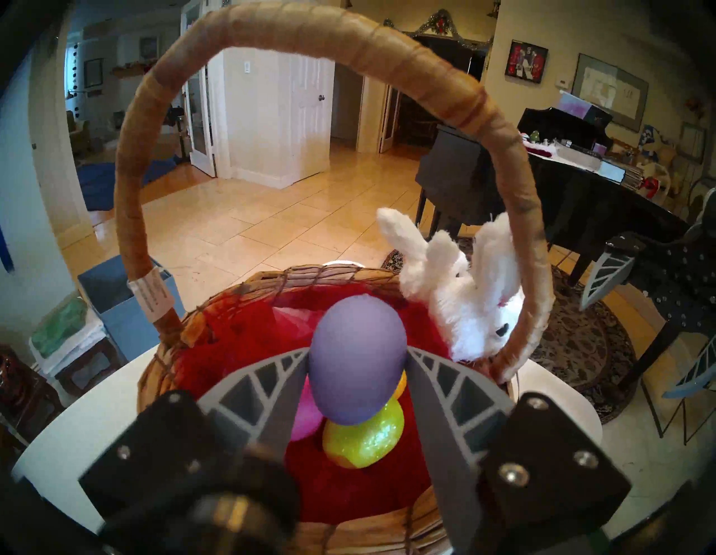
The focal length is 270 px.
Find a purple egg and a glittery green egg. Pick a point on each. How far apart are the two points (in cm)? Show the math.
Purple egg: at (358, 364), depth: about 10.8 cm
Glittery green egg: at (363, 438), depth: about 12.3 cm
Difference across the image: about 4.1 cm
Depth difference = 12.3 - 10.8 = 1.5 cm
Distance = sqrt(difference across the image^2 + depth difference^2) = sqrt(4.1^2 + 1.5^2) = 4.4 cm
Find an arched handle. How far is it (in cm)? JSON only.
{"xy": [309, 22], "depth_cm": 6.3}
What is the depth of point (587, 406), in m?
0.28
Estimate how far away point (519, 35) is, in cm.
185.9
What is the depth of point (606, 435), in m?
0.98
